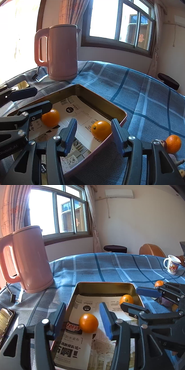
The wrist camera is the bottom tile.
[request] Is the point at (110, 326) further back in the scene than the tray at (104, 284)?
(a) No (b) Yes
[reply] a
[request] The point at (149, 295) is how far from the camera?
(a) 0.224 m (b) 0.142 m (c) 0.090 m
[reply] b
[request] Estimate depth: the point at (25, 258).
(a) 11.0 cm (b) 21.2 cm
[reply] b
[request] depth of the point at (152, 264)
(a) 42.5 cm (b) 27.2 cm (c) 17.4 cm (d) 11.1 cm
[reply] a
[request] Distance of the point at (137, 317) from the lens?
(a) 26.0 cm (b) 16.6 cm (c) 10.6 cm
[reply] c
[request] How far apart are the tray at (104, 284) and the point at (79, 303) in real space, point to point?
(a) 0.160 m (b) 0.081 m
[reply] b
